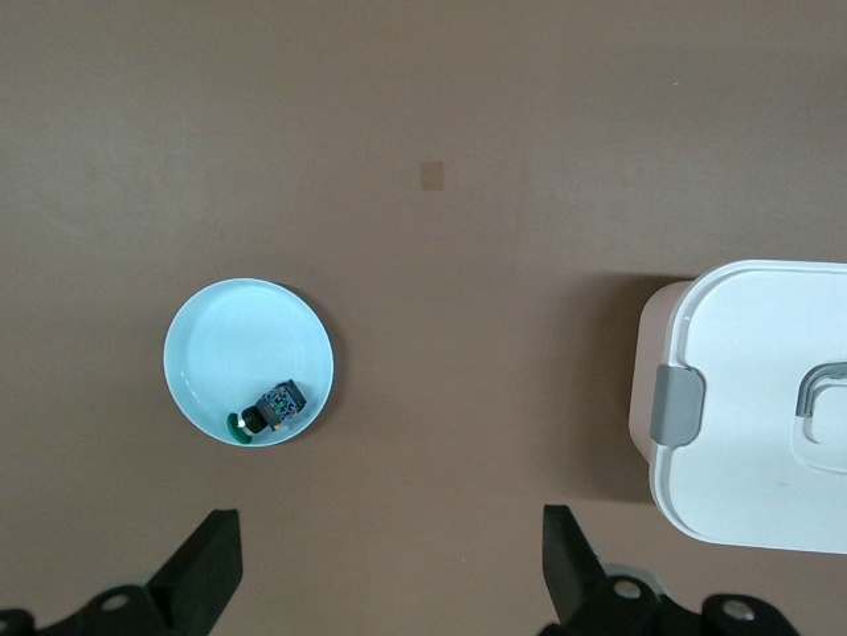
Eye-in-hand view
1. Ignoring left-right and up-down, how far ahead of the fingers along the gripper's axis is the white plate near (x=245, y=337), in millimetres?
400 mm
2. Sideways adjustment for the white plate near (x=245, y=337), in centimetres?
Left: 19 cm
